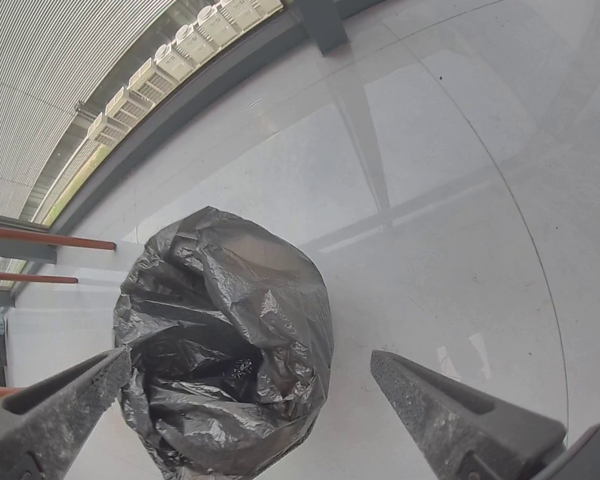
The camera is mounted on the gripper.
The depth of pixel (296, 412) is 153 millimetres.
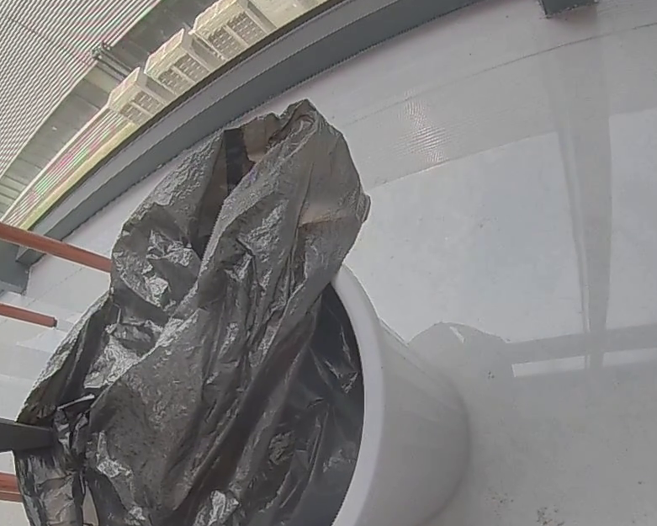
The depth of pixel (600, 29) is 456 millimetres.
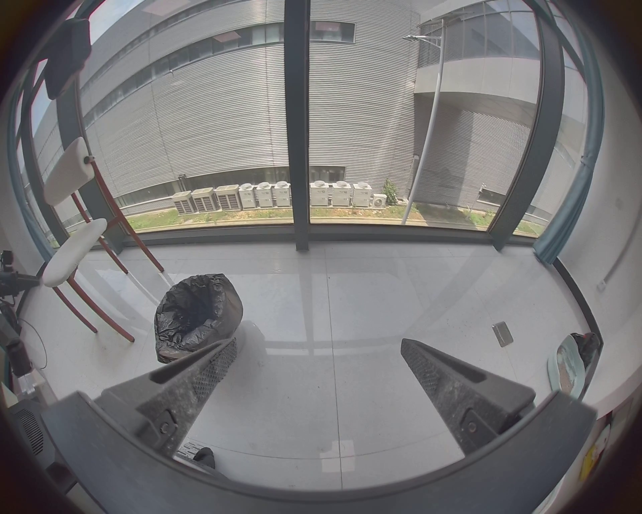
The depth of pixel (420, 404) is 405 millimetres.
